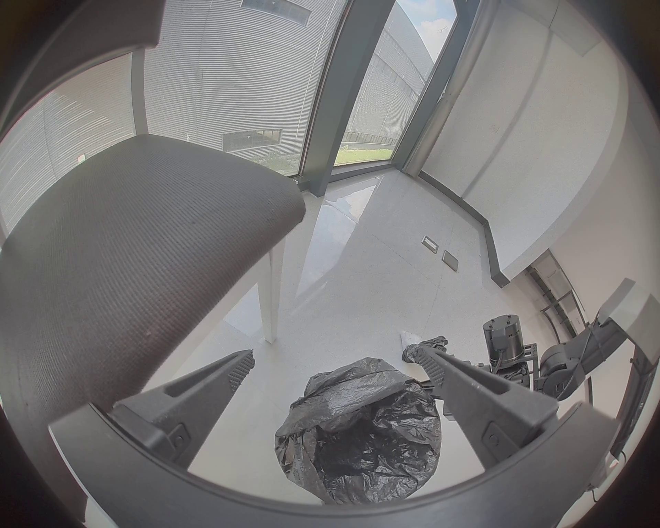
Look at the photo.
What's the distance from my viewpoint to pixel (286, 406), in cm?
Roughly 36.5 centimeters.
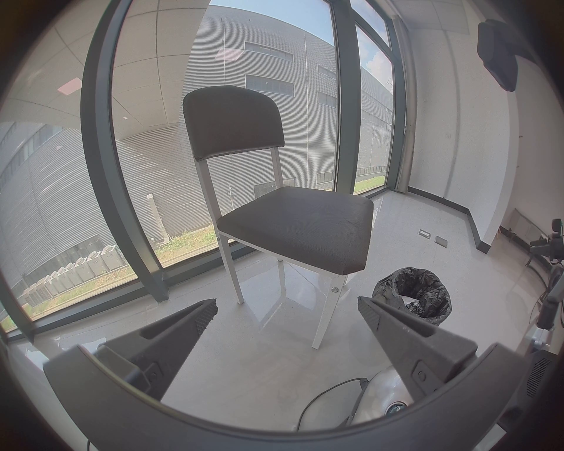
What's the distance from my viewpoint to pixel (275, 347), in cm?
Roughly 45.4 centimeters.
